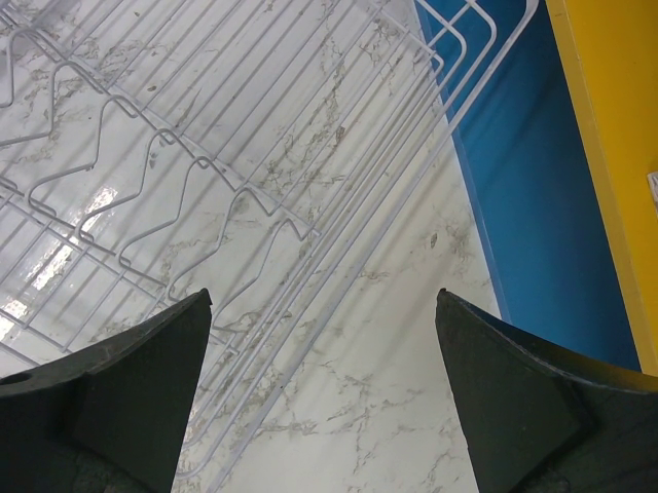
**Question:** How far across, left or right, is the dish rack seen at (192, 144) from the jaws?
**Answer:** left 10.4 cm

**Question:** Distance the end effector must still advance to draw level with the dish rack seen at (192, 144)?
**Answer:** 19.0 cm

